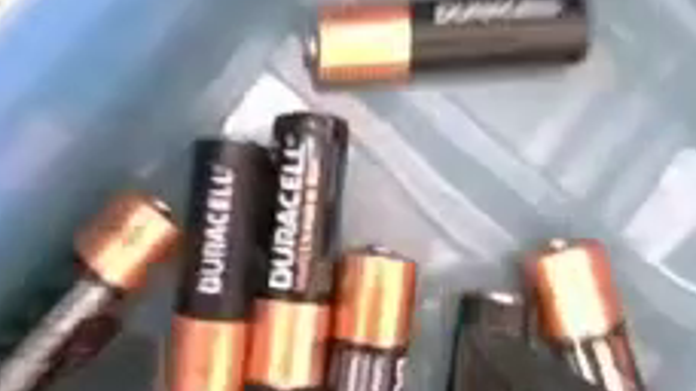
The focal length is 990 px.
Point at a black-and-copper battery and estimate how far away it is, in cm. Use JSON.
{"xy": [383, 44], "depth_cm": 16.9}
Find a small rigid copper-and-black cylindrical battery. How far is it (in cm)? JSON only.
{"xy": [233, 160], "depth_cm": 16.9}
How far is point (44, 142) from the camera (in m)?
0.144
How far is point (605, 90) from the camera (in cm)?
18.1
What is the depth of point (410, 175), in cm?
18.2
